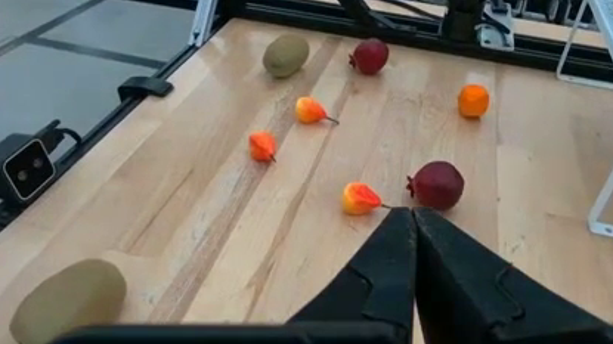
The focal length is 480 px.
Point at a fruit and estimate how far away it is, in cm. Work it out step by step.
Pixel: (437, 183)
Edges: (421, 169), (455, 203)
Span in the image = sqrt((455 - 421)^2 + (203 - 169)^2) = 48 px
True span: about 4.5 cm
Depth = focal length * true span / span in the image = 480 * 4.5 / 48 = 45.0 cm
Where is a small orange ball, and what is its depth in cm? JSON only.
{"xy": [473, 96], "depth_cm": 57.6}
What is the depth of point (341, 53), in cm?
69.3
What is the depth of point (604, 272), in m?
0.42
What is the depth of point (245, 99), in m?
0.58
